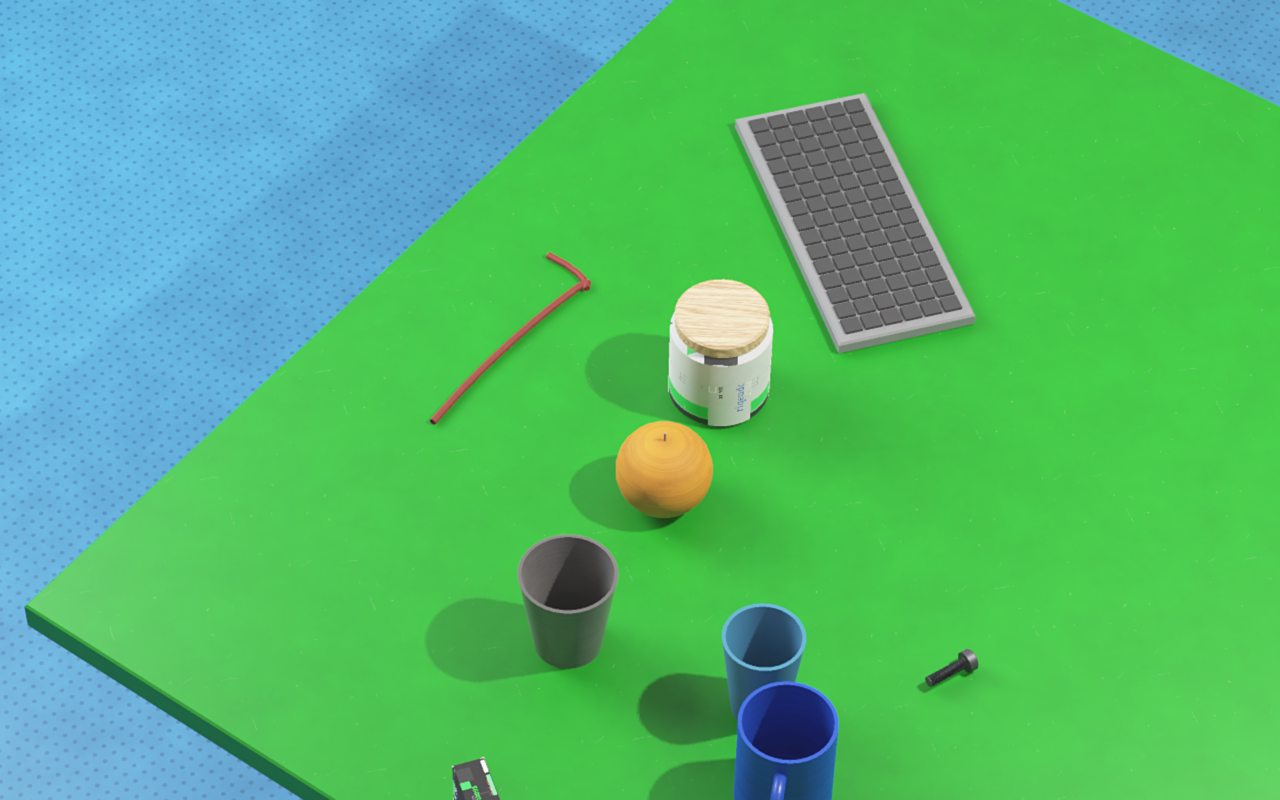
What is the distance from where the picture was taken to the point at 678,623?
3.015 meters

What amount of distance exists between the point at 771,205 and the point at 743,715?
0.656 m

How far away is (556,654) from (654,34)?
77.8 centimetres

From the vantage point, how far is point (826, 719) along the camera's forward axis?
2856 mm

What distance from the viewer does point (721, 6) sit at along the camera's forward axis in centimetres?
351.9

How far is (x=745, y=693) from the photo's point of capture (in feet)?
9.529

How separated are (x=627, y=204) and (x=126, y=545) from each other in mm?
594

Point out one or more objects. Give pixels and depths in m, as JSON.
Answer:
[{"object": "keyboard", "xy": [854, 223], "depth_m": 3.303}, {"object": "bolt", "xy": [955, 667], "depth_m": 2.972}]

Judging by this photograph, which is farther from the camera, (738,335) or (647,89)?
(647,89)

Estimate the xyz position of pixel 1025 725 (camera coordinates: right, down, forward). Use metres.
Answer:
(0.317, 0.268, 2.951)

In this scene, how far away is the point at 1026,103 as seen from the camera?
3.435 meters

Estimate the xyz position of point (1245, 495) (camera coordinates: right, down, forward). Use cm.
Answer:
(52.6, 8.3, 311.6)

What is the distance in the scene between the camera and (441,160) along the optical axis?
4231 millimetres

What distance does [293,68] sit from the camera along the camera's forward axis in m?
4.331

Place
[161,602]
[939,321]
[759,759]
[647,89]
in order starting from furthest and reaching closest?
[647,89], [939,321], [161,602], [759,759]

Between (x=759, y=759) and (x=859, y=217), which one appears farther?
(x=859, y=217)

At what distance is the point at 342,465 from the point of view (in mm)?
3124

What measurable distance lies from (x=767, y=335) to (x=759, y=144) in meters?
0.315
